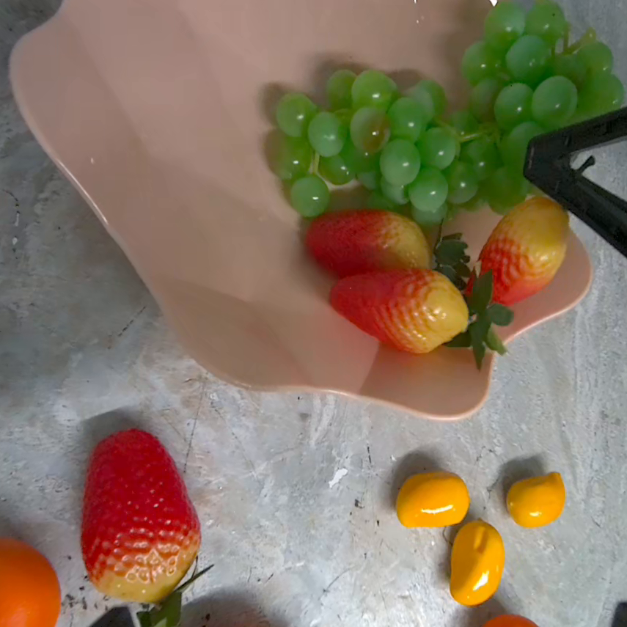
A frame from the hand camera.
<question>To push the paler strawberry at 524,252 off the nearer of the photo's left and right edges, which side of it do I poke, left or right?</question>
<answer>left</answer>
<question>After a quarter turn counterclockwise, is the paler strawberry at 524,252 below or above the red strawberry at 353,240?</question>
<answer>above</answer>
